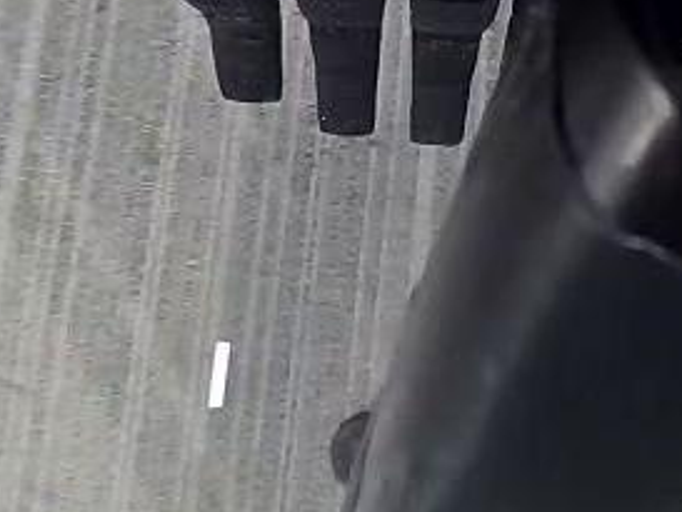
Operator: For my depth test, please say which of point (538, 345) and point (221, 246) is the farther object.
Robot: point (221, 246)
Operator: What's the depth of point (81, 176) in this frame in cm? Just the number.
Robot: 64.6
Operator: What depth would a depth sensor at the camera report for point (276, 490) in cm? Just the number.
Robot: 63.6
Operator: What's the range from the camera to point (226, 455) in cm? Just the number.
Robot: 64.0
